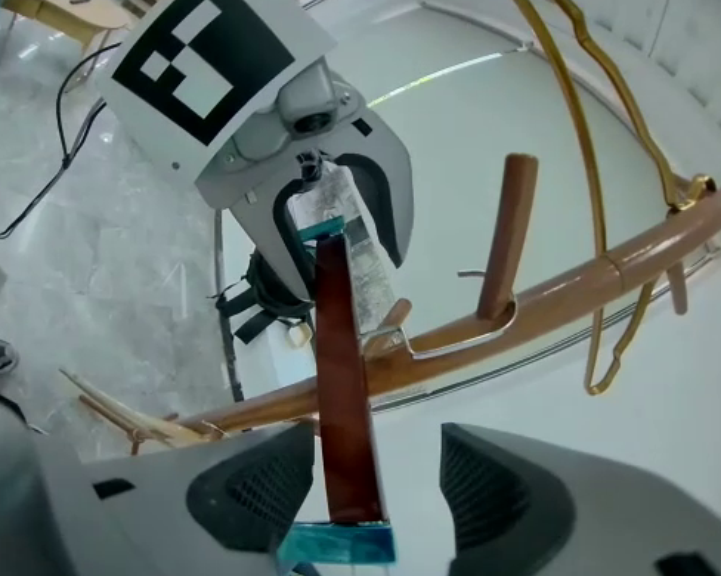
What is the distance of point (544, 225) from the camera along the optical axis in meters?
0.754

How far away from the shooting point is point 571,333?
0.636m

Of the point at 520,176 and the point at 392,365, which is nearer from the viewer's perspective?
the point at 520,176

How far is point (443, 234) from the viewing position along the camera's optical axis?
3.050 ft

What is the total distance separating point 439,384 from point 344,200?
119.0cm

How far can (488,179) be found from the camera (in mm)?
896

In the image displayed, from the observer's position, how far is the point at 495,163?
0.894 m

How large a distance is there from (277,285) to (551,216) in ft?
3.832

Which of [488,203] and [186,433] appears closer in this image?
[186,433]

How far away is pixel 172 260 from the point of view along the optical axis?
1024 mm

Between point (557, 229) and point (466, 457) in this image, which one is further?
point (557, 229)

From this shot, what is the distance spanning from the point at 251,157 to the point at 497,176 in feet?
3.676

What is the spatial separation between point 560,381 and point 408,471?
0.566 m

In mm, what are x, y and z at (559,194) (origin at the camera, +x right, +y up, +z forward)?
(848, 436, 745)

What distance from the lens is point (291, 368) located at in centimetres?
98.0

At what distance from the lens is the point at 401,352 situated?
147mm

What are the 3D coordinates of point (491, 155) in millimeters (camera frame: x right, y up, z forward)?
(611, 650, 911)

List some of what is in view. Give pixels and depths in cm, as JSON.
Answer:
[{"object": "peg", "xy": [506, 234], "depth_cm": 10.5}]
